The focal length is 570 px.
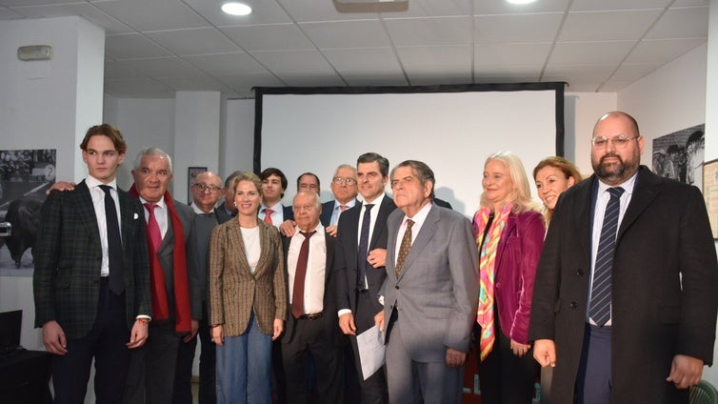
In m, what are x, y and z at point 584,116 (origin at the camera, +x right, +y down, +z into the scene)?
(2.56, -0.97, 6.43)

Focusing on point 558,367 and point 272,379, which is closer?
point 558,367

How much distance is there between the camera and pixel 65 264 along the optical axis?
8.77 feet

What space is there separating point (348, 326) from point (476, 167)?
3176 mm

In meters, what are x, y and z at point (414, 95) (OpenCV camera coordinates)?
(0.60, -1.14, 6.10)

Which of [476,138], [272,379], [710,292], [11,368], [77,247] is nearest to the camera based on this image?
[710,292]

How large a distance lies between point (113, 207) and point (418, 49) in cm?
305

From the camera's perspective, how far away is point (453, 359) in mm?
2783

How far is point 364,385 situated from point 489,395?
0.78 meters

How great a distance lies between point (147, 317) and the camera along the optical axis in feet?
9.52

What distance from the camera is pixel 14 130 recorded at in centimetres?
429

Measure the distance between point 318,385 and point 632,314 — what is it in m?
2.13

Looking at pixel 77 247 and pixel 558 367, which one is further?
pixel 77 247

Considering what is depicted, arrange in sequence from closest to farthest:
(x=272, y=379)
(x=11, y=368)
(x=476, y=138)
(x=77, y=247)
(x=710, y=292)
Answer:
(x=710, y=292) < (x=77, y=247) < (x=11, y=368) < (x=272, y=379) < (x=476, y=138)

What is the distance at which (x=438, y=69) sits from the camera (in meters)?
5.55

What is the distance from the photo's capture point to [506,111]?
5.97 metres

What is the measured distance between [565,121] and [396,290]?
14.3ft

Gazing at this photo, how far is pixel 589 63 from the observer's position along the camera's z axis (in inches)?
209

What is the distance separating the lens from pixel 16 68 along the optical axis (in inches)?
170

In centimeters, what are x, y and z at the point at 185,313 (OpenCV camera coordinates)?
(-101, 65, 329)

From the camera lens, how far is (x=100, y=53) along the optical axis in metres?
4.52

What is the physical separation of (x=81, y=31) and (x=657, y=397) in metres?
4.37
